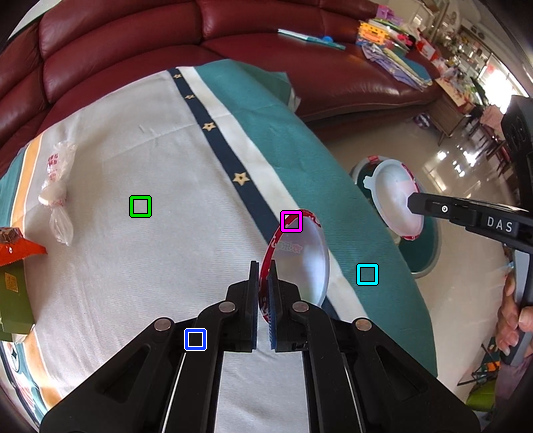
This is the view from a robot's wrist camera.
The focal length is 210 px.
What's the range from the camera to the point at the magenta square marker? 114 mm
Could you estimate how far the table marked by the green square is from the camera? 178 mm
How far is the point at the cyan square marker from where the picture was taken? 175 mm
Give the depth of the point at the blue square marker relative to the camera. 59 mm
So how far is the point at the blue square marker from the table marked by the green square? 161 mm
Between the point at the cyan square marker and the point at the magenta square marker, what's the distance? 120 mm
